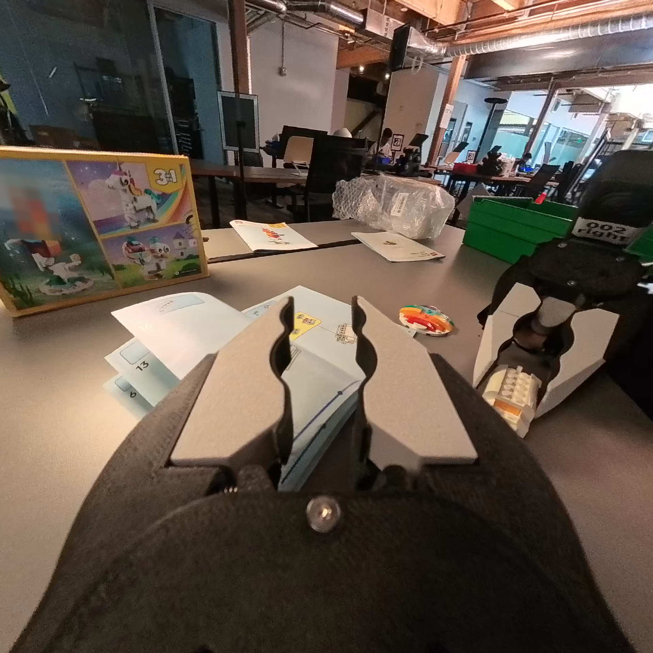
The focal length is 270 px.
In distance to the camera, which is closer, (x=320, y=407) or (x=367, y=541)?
(x=367, y=541)

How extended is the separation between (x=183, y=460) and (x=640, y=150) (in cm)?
28.8

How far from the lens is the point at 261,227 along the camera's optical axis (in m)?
0.592

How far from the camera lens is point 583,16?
12.636 ft

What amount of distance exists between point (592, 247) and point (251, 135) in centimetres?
210.2

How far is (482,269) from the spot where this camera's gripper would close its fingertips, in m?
0.474

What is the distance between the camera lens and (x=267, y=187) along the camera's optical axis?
11.621ft

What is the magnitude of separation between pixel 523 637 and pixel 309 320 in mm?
281

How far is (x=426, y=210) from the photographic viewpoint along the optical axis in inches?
22.39

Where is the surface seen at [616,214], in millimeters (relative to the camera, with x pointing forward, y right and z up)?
(196, 207, 80)

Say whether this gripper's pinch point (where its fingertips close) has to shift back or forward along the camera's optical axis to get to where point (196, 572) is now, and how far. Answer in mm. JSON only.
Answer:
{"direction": "back", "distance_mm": 109}

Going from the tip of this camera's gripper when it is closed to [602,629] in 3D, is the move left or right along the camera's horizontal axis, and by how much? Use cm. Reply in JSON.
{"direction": "right", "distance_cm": 4.1}

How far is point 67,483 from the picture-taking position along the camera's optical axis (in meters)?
0.153

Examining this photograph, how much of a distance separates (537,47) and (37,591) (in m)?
7.902

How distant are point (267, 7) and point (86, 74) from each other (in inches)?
108.14

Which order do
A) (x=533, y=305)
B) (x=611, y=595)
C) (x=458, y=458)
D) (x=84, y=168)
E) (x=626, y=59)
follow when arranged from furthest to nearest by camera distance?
(x=626, y=59), (x=84, y=168), (x=533, y=305), (x=611, y=595), (x=458, y=458)

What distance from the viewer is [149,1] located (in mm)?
3910

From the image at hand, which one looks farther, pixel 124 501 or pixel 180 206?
pixel 180 206

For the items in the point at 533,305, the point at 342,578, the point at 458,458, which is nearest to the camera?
the point at 342,578

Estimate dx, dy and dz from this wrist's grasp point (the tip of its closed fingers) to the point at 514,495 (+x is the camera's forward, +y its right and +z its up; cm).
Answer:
(-9.5, 3.9, -5.0)

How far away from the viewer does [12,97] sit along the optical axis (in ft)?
11.823

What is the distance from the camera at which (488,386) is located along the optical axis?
0.672ft

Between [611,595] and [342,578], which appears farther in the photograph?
[611,595]

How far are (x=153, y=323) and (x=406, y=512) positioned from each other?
20.4cm

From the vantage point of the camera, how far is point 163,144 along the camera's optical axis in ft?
16.100

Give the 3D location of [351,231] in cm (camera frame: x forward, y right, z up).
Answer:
(65.0, 6.0, 22.6)

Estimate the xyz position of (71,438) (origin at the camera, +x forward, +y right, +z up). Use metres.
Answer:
(0.174, -0.162, -0.071)
